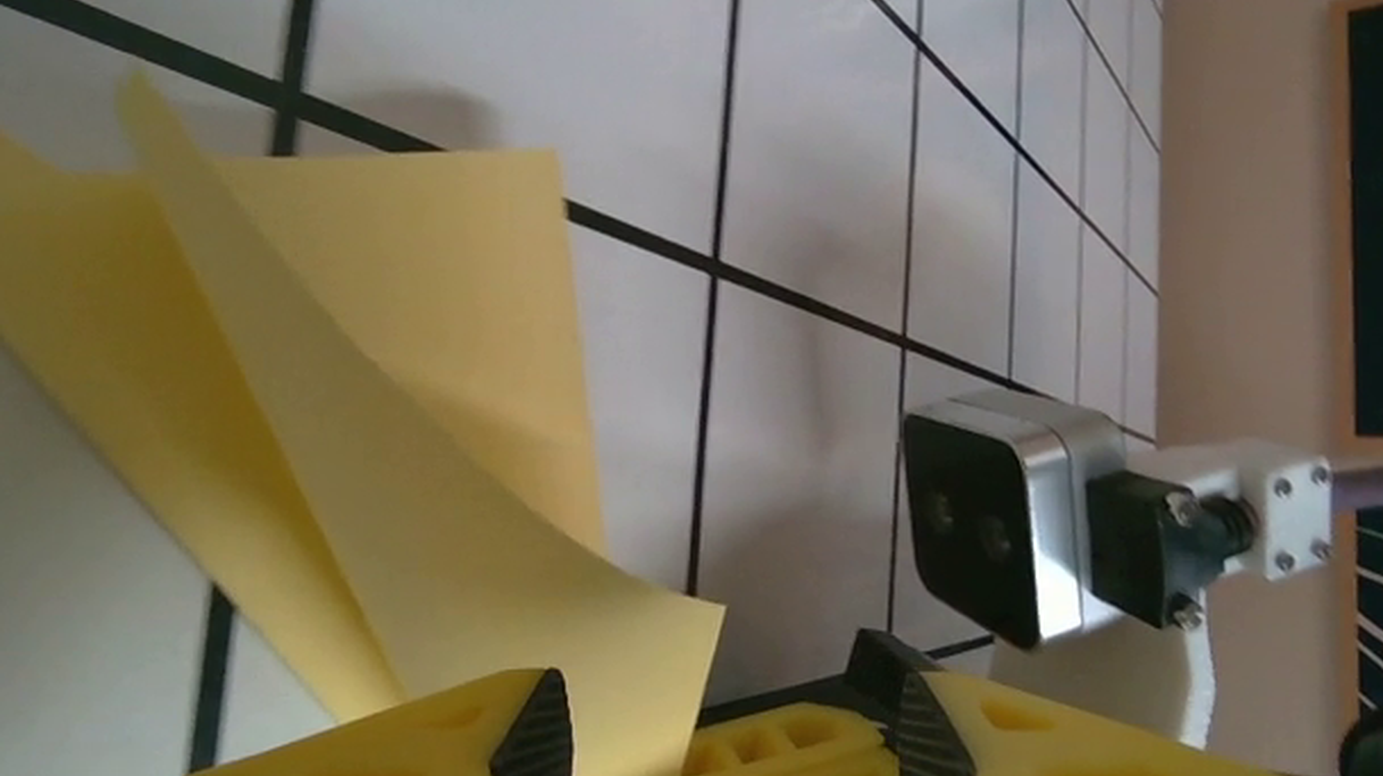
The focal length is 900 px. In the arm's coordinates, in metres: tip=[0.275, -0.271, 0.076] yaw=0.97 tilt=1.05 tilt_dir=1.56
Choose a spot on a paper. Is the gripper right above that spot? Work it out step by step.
Paper: at (371, 311)
Spot straight below the gripper: (397, 636)
Error right in the image ≈ 0.001 m
Error up in the image ≈ 0.047 m
Image right, in the arm's axes = (cos(yaw), sin(yaw)) = (cos(0.97), sin(0.97)) = (0.565, 0.825)
Image up, in the arm's axes = (-sin(yaw), cos(yaw)) = (-0.825, 0.565)
Move = error right · image right + error up · image up = 0.001 · (0.565, 0.825) + 0.047 · (-0.825, 0.565) = (-0.038, 0.027) m
New position = tip + move = (0.275, -0.271) + (-0.038, 0.027) = (0.237, -0.244) m
Distance to move = √((-0.038)² + 0.027²) = 0.047 m
Lined up (within 0.02 m)? 0.047 ≥ 0.02, so no
